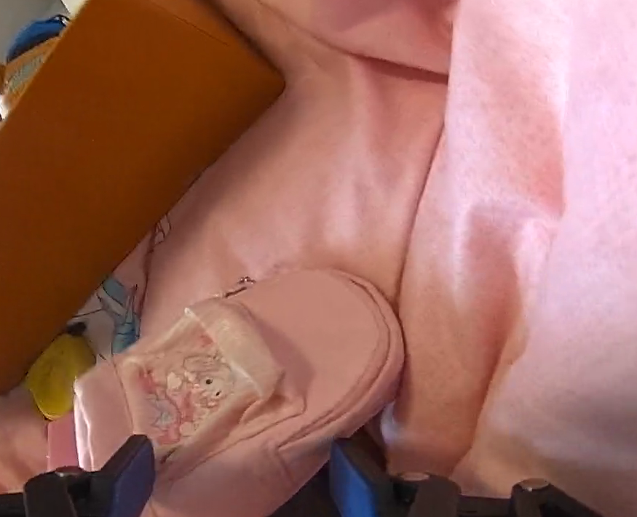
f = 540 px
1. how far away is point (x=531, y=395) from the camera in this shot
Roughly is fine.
about 12 cm
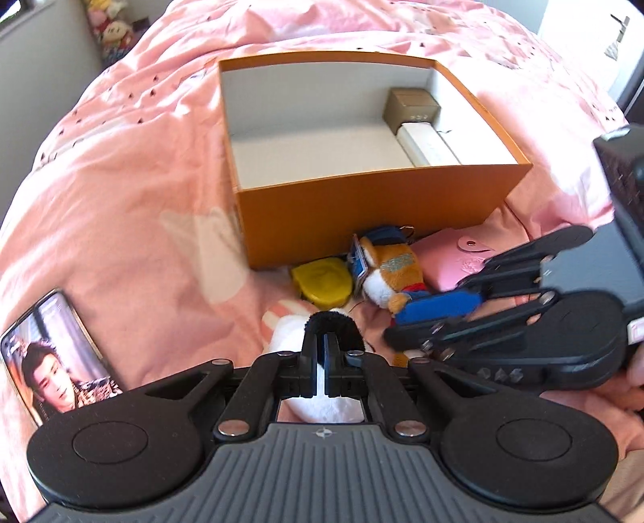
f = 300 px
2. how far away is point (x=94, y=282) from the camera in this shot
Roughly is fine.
about 16 cm
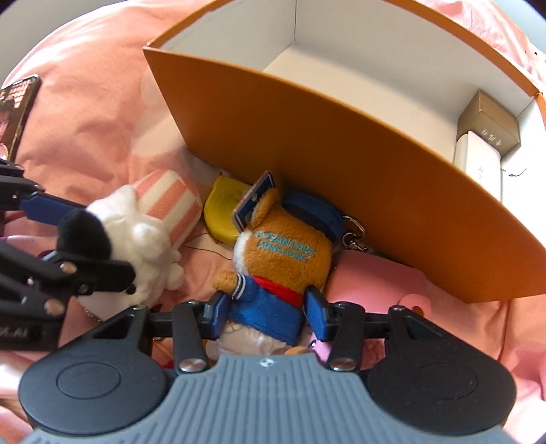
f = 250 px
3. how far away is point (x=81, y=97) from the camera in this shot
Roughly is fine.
about 14 cm
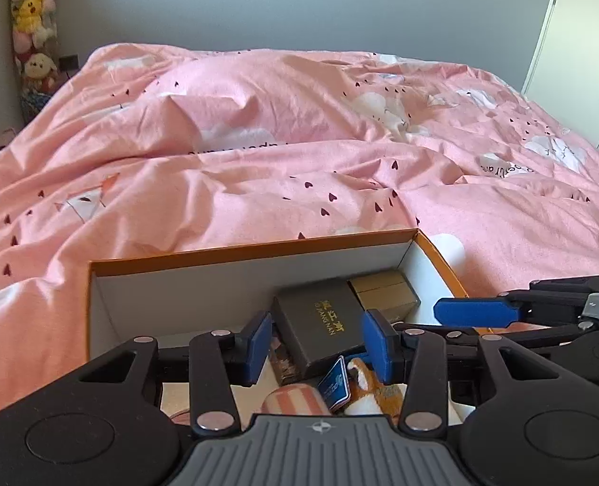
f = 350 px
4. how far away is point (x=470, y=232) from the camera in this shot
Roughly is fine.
about 38 cm
